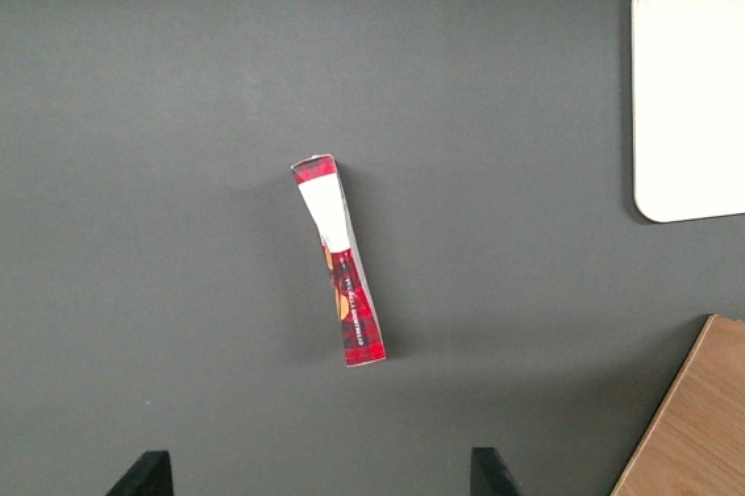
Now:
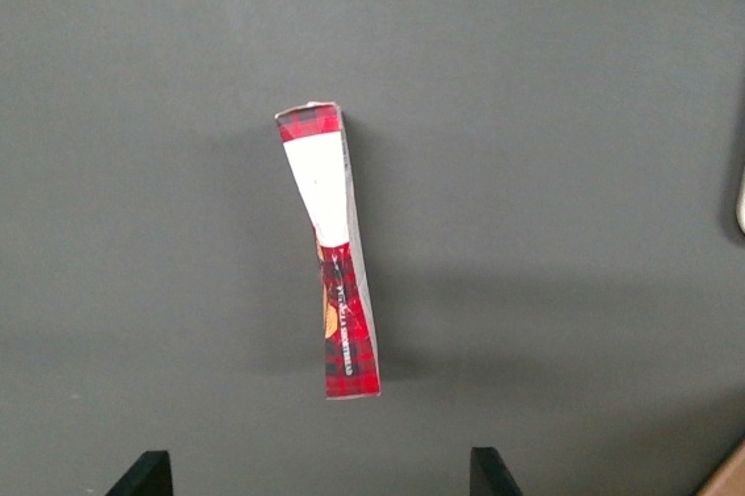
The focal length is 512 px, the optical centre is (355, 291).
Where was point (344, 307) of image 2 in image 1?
[352, 294]
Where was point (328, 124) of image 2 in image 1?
[327, 168]
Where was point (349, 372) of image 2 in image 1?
[361, 343]
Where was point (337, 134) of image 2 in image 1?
[334, 175]
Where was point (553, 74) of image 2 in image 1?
[483, 116]
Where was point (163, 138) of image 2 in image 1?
[205, 193]
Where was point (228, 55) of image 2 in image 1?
[248, 129]
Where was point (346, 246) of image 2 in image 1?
[349, 251]
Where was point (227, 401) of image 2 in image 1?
[268, 392]
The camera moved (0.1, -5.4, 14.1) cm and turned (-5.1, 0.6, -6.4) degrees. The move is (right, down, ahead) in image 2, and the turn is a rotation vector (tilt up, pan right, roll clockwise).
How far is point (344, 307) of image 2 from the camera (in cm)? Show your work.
Match in image 1: (352, 294)
Lens distortion: small
With the camera's turn undone = (352, 294) rotated by (5.1, -0.6, 6.4) degrees = (349, 248)
Shift in y = 248 - 307 = -59 px
Pixels from centre = 248 - 291 = -43 px
Depth = (focal length · move down - pixels from centre · move ahead) / shift = (512 · (-5.4) - (-43) · 14.1) / (-59) = (-2764.8 - (-606.3)) / (-59) = -2158.5 / (-59) = 36.6 cm
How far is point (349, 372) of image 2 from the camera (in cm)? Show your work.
Match in image 1: (361, 343)
Lens distortion: small
With the camera's turn undone = (361, 343) rotated by (5.1, -0.6, 6.4) degrees = (352, 297)
Shift in y = 297 - 372 = -75 px
Pixels from centre = 297 - 291 = 6 px
Depth = (focal length · move down - pixels from centre · move ahead) / shift = (512 · (-5.4) - 6 · 14.1) / (-75) = (-2764.8 - 84.6) / (-75) = -2849.4 / (-75) = 38.0 cm
